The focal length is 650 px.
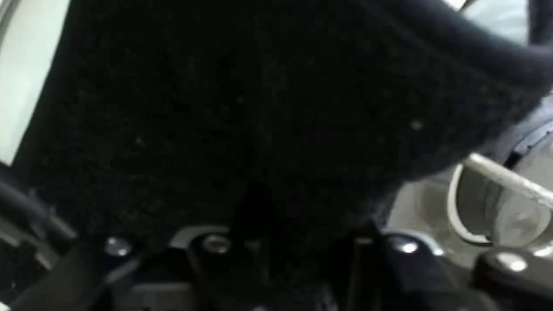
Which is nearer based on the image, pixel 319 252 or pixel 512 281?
pixel 512 281

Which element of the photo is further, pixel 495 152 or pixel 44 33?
pixel 495 152

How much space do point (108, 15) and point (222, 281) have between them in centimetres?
6.3

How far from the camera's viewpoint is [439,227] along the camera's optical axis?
1.151 feet

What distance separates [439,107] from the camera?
11.0 centimetres

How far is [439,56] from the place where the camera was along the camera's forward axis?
104mm

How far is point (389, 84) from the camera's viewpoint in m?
0.111

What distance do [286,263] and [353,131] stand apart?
41 millimetres

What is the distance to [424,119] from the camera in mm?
112

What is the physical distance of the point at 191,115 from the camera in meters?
0.149

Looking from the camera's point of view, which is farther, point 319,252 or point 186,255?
point 319,252

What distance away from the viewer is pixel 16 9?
7.30 inches

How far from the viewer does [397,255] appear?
0.133 metres

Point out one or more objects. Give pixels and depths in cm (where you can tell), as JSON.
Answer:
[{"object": "lid", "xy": [36, 47], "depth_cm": 19.3}, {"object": "pot holder", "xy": [217, 47]}]

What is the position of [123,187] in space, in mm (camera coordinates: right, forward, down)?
(-39, 161, 8)

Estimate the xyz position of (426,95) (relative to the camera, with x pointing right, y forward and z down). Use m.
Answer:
(0.024, 0.110, -0.010)

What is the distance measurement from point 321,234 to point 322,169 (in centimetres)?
1.9

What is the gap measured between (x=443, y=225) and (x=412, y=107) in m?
0.251
